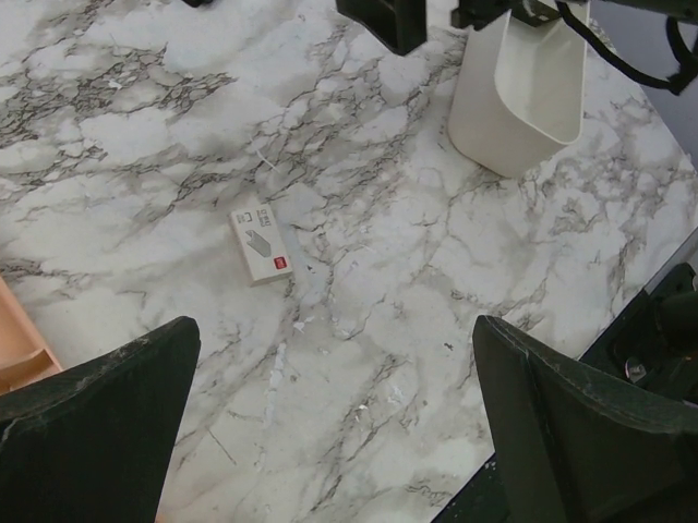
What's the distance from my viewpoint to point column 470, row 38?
It's roughly 0.508 m from the lens.
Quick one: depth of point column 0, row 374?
Somewhere near 0.228 m.
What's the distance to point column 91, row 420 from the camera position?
Close to 0.088 m.
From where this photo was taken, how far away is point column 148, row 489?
About 0.112 m.
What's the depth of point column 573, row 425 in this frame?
About 0.082 m.
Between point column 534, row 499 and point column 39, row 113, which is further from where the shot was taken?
Point column 39, row 113 lies farther out.
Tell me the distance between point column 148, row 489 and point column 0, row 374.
roughly 0.167 m
